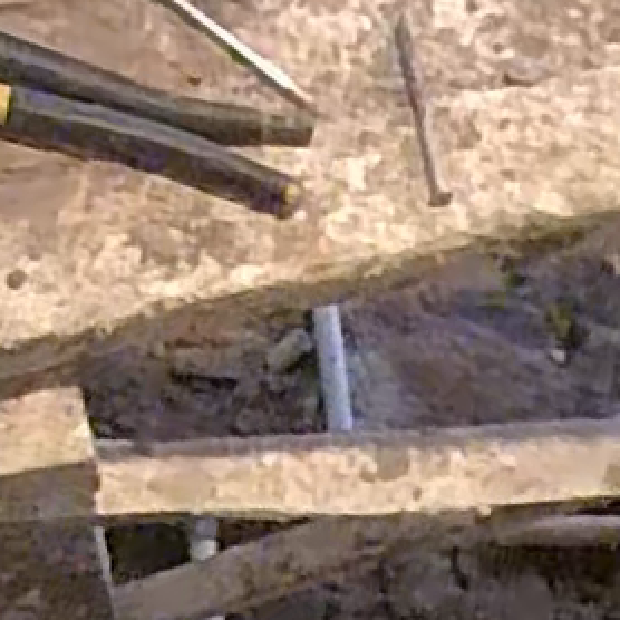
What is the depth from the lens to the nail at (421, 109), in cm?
46.4
